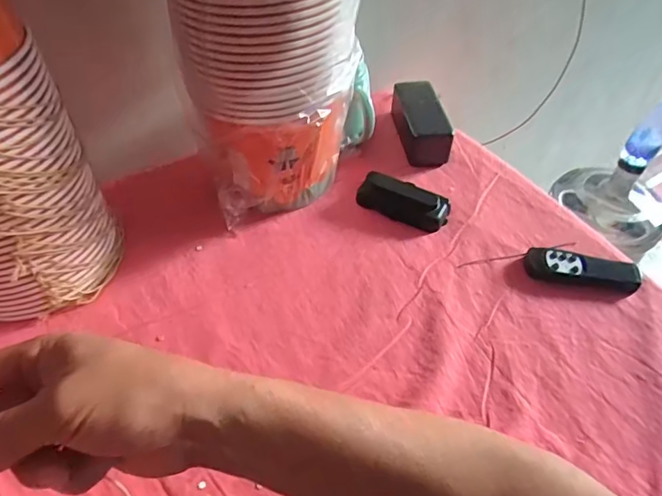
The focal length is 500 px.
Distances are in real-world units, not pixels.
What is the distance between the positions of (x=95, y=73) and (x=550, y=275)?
53.7 centimetres

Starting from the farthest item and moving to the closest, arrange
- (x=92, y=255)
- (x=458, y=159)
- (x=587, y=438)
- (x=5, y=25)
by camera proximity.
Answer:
(x=458, y=159), (x=92, y=255), (x=587, y=438), (x=5, y=25)

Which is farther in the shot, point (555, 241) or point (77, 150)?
point (555, 241)

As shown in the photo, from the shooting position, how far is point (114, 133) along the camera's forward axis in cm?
58.2

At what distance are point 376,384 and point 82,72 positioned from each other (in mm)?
449

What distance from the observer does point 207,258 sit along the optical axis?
1.753 feet

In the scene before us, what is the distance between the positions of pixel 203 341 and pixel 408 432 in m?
0.237

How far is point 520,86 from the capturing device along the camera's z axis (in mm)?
1003

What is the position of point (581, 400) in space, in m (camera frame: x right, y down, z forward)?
(0.223, 0.135, 0.441)

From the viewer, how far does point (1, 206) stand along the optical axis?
390 millimetres

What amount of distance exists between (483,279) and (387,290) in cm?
10.8

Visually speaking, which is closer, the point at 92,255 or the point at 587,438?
the point at 587,438

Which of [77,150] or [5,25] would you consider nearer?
[5,25]

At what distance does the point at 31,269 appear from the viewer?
1.444 ft

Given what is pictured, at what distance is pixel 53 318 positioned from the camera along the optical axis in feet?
1.577

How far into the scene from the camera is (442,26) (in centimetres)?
106.7

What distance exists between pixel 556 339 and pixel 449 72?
30.36 inches

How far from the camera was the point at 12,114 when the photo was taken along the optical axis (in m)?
0.369

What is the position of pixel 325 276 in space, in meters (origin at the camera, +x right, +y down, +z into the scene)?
(-0.005, 0.030, 0.521)

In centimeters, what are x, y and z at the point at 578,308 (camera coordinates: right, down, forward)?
(25.1, 6.1, 50.4)

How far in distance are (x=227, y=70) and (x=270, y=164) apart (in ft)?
0.363

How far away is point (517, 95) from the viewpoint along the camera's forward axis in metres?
1.016

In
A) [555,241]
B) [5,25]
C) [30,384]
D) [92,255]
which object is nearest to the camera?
[30,384]
